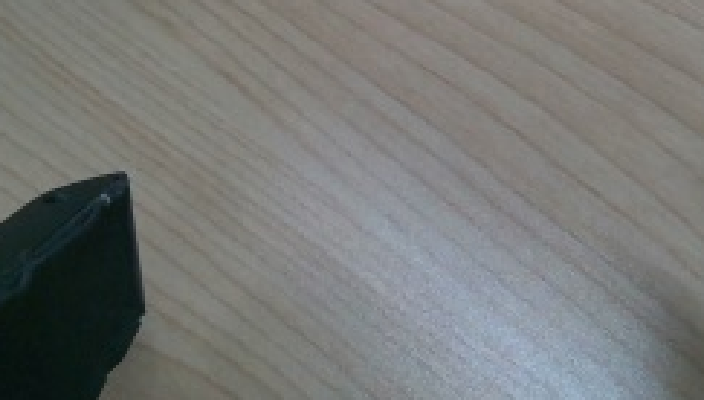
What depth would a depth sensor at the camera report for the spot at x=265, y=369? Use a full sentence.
Along the camera's viewing axis, the spot at x=265, y=369 is 11 cm out.
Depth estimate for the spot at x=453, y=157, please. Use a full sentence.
The picture puts the spot at x=453, y=157 at a depth of 12 cm.
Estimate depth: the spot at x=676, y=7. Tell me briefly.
The depth of the spot at x=676, y=7 is 14 cm.
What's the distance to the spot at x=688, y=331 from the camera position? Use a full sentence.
In this image, the depth of the spot at x=688, y=331 is roughly 11 cm.
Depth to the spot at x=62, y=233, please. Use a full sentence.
Judging by eye, the spot at x=62, y=233 is 7 cm from the camera.
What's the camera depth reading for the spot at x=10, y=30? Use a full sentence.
The camera is separated from the spot at x=10, y=30 by 15 cm.
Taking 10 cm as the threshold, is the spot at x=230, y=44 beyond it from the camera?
Yes.
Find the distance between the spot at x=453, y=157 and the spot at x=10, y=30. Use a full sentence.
The actual distance between the spot at x=453, y=157 and the spot at x=10, y=30 is close to 11 cm.
